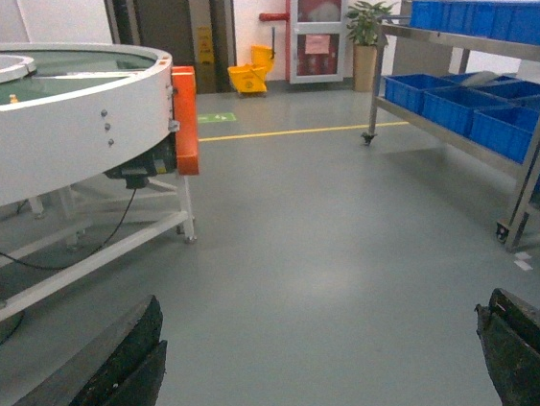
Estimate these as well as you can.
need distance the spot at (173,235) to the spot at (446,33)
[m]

Approximately 1.86 m.

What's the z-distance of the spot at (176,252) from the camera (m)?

Approximately 1.88 m.

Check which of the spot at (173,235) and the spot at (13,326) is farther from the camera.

The spot at (173,235).

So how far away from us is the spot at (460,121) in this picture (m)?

Approximately 2.15 m.

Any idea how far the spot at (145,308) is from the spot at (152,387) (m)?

Approximately 0.02 m.

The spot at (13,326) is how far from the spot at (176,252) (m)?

Approximately 0.69 m.

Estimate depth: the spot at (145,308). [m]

Approximately 0.09 m.

